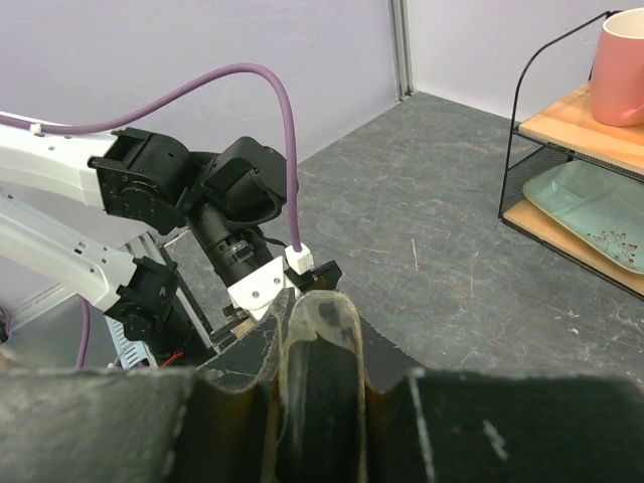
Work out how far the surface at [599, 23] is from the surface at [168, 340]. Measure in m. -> 0.804 metres.
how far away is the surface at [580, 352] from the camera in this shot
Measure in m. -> 0.449 metres.
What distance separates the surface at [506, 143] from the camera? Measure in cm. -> 74.7 centimetres.
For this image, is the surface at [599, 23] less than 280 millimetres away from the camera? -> No.
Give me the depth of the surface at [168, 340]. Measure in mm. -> 545 millimetres.
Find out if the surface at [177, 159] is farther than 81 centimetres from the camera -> No.
